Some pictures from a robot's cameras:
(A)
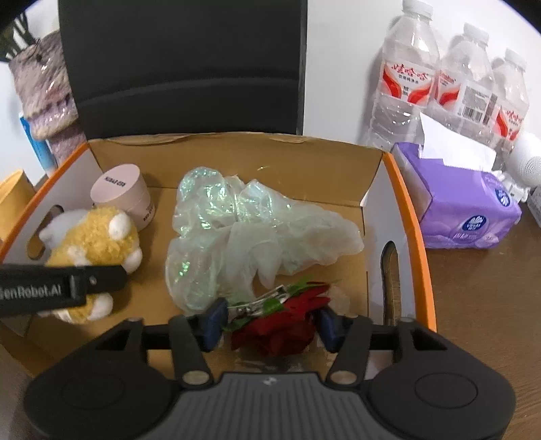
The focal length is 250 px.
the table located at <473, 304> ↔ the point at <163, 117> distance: 337 mm
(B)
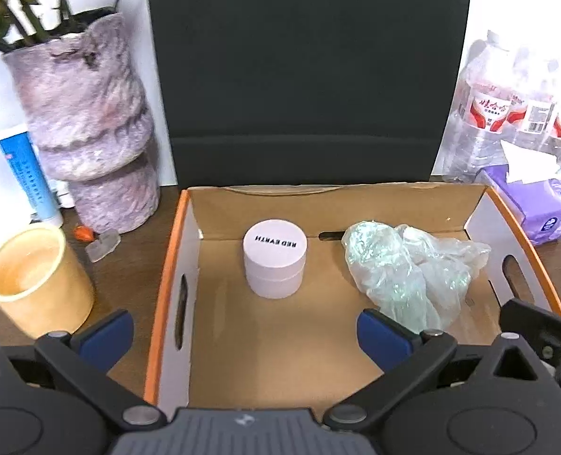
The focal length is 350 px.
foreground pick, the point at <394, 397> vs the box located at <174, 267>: the point at <394, 397>
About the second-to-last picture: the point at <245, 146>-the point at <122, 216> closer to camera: the point at <122, 216>
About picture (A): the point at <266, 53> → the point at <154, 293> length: 202 mm
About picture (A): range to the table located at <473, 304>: 171 mm
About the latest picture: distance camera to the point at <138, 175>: 357 mm
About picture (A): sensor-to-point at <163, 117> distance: 198 mm
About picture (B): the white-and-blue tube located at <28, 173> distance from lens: 321 mm
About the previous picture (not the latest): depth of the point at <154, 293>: 184 mm
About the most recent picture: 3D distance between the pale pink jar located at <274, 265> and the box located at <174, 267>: 80 mm
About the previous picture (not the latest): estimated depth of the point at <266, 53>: 144 mm
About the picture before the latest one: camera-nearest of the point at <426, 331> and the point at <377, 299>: the point at <426, 331>
